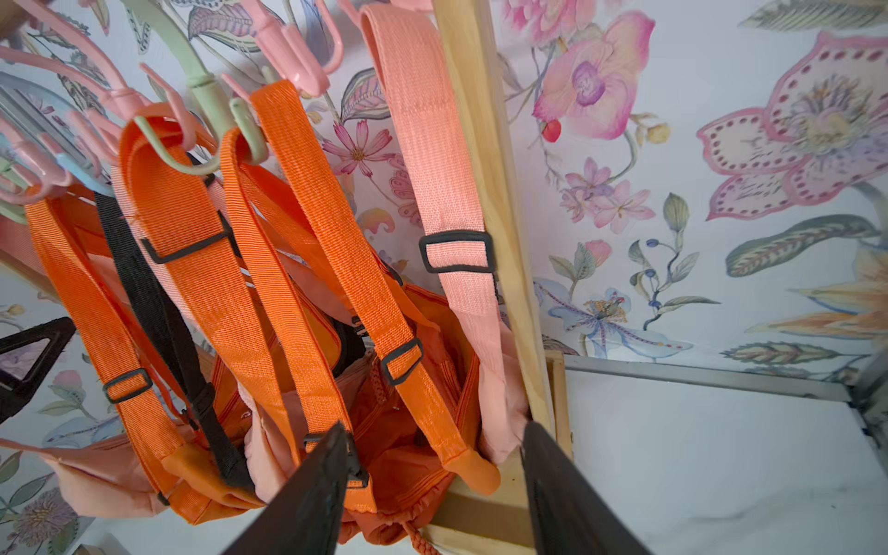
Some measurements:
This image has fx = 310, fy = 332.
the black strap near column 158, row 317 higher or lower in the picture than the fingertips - higher
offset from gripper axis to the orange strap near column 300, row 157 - left 3 inches / up 2 inches
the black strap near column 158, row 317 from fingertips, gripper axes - left 10 inches / down 3 inches / forward 7 inches
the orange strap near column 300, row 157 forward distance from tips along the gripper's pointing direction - 5 inches
